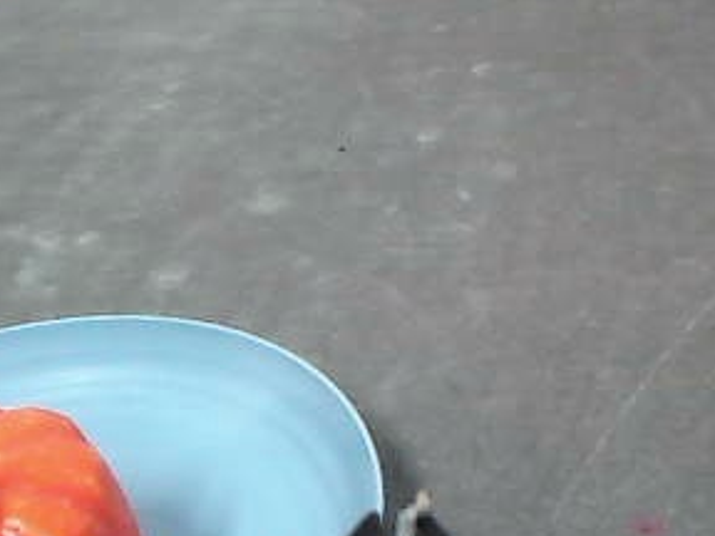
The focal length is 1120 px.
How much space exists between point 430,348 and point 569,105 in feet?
0.664

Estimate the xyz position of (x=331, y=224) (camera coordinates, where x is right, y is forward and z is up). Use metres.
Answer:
(-0.011, 0.455, 0.018)

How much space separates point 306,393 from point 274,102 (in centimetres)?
27.9

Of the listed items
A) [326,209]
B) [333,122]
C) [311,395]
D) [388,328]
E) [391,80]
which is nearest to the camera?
[311,395]

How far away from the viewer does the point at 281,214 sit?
46.8 cm

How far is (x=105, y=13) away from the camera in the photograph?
0.736 m

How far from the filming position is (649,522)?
29.2 centimetres

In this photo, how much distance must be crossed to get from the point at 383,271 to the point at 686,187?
12.9cm

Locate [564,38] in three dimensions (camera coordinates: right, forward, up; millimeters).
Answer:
(111, 605, 123)

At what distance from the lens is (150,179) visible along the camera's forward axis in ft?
1.678

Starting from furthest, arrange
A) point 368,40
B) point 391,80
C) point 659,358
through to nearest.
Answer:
point 368,40, point 391,80, point 659,358

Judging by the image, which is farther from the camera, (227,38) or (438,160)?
(227,38)

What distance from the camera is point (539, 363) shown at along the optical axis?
1.173ft

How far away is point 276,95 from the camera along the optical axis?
22.90 inches

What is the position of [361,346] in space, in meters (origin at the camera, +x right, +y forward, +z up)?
(0.001, 0.379, -0.027)

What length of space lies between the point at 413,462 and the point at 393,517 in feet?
0.075

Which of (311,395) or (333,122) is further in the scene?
(333,122)

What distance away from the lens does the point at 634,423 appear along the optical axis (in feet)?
1.070

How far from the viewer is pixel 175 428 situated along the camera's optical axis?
1.126 ft

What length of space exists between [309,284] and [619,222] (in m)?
0.122

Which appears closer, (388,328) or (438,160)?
(388,328)

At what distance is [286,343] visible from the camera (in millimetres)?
386

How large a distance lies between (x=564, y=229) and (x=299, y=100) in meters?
0.195
